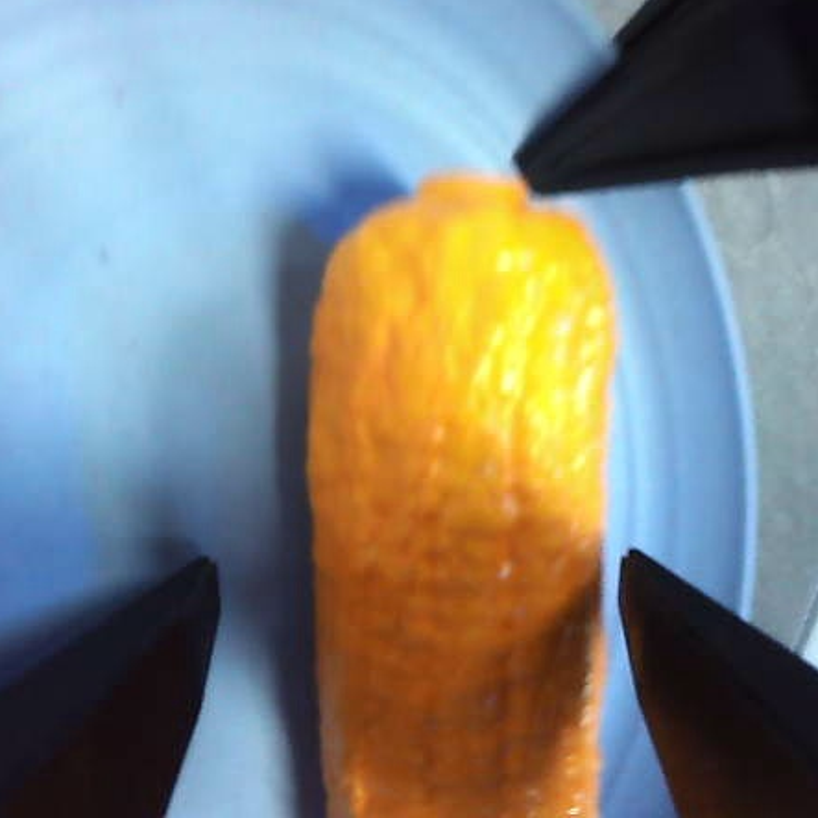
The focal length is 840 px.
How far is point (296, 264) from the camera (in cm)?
14.2
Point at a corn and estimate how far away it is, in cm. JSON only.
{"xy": [455, 523], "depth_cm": 11.1}
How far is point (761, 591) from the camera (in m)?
0.331
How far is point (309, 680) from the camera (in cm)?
14.0
